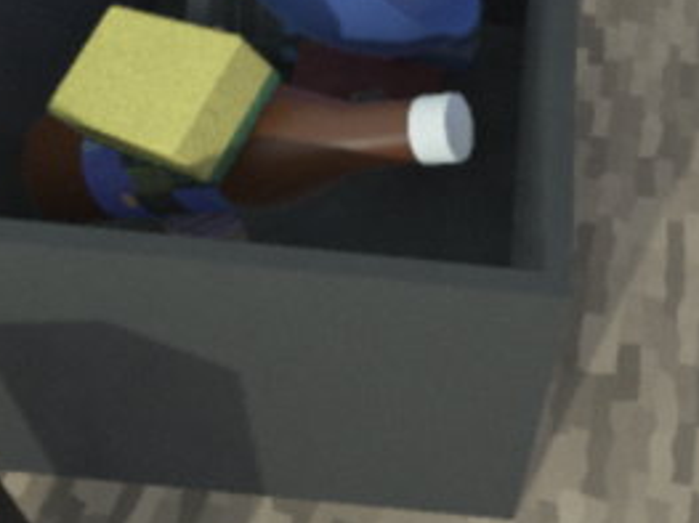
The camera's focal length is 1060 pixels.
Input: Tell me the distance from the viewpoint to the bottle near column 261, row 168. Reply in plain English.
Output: From the lens, the bottle near column 261, row 168 is about 49.0 cm away.
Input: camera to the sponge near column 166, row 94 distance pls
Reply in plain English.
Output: Seen from the camera, the sponge near column 166, row 94 lies at a depth of 46.9 cm.
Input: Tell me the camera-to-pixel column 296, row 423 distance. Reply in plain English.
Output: Looking through the camera, pixel column 296, row 423 is about 50.9 cm away.
